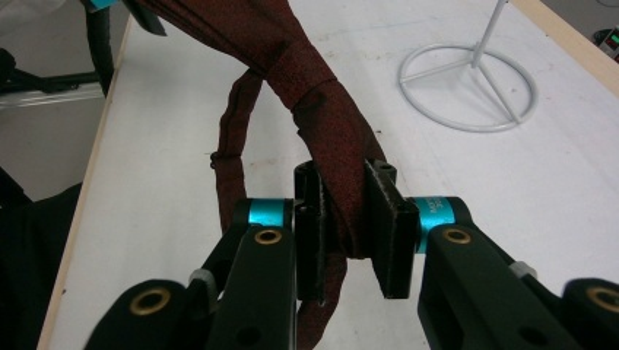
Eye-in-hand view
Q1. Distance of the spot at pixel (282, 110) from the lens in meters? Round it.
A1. approx. 0.32 metres

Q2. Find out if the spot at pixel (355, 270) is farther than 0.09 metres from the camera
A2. yep

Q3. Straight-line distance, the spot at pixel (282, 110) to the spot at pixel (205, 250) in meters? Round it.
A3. approx. 0.15 metres

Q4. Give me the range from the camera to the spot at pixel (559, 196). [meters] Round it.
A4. approx. 0.25 metres

